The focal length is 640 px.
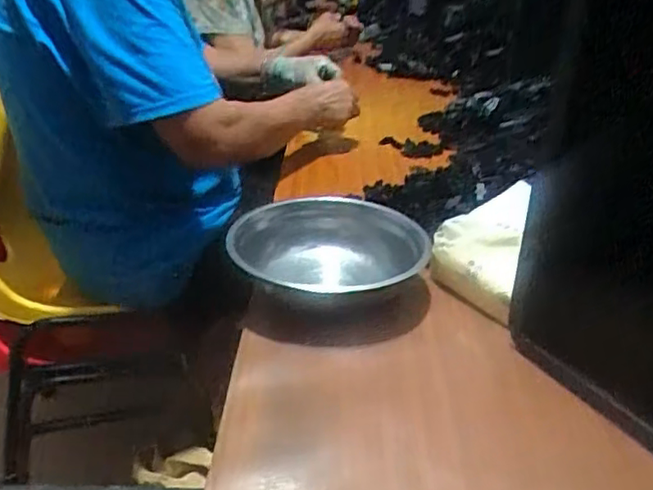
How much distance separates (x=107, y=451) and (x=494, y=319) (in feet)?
2.474

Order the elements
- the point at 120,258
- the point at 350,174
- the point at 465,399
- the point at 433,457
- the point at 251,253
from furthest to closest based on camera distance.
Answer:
the point at 350,174 > the point at 120,258 > the point at 251,253 > the point at 465,399 > the point at 433,457

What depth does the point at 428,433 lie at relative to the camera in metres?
0.484

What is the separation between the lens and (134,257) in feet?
3.216

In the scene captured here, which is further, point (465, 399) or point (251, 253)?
point (251, 253)

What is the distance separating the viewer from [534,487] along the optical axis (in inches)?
17.49

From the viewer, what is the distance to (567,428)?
1.630ft

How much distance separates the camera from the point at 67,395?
1025 mm

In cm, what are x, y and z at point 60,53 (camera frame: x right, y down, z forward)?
(-31.3, -22.5, 75.5)

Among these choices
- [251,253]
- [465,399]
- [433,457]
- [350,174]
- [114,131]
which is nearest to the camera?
[433,457]

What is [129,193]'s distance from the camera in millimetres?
914

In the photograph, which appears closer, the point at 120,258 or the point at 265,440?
the point at 265,440

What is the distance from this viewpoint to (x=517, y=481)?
1.465 feet

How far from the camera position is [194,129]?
840 mm

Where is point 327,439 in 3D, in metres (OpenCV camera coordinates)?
(0.001, 0.146, 0.482)

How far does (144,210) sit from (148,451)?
43.8cm

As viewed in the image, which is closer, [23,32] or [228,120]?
[23,32]

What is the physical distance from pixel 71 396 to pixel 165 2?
0.627 meters

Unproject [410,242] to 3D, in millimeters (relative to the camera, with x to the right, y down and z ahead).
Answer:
(94, -3, 714)

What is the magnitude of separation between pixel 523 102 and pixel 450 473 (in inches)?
36.59

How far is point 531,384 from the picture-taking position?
54.9 cm

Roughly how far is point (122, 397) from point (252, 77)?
62.0cm

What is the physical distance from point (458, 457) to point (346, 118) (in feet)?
2.655
